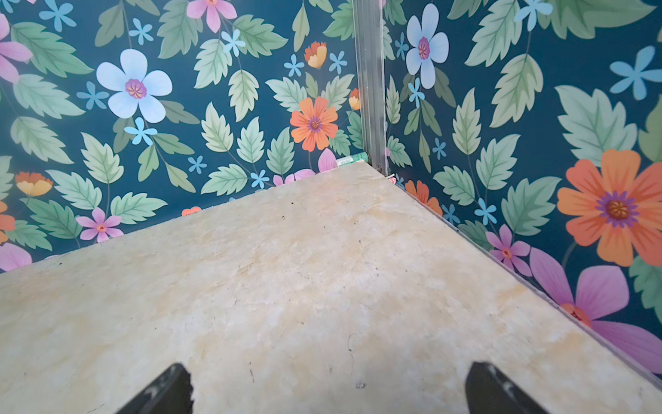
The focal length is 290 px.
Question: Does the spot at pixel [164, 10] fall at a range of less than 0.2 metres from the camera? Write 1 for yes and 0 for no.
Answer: 0

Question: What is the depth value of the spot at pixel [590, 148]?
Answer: It's roughly 0.241 metres from the lens.

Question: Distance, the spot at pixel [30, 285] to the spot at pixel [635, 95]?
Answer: It's about 0.651 metres.

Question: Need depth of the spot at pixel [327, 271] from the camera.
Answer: Roughly 0.320 metres from the viewpoint.

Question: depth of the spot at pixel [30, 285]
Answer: Approximately 0.366 metres.

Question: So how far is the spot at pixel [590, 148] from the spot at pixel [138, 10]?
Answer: It comes to 0.509 metres.

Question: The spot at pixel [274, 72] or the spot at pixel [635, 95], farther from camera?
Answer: My answer is the spot at pixel [274, 72].

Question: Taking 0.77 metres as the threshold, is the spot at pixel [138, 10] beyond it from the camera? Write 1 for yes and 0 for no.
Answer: 0

